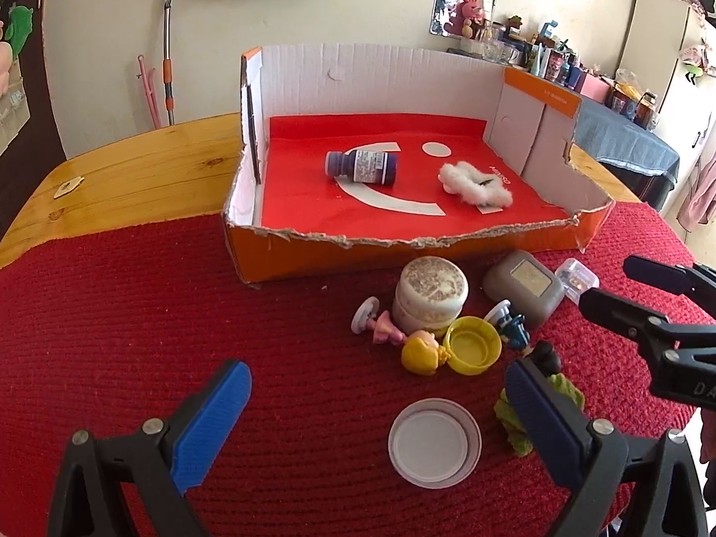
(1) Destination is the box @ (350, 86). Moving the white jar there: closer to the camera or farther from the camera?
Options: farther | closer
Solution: farther
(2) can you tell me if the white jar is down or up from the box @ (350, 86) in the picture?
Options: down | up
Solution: down
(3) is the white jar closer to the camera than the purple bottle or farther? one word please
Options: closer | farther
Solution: closer
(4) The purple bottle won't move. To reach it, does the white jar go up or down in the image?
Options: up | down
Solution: up
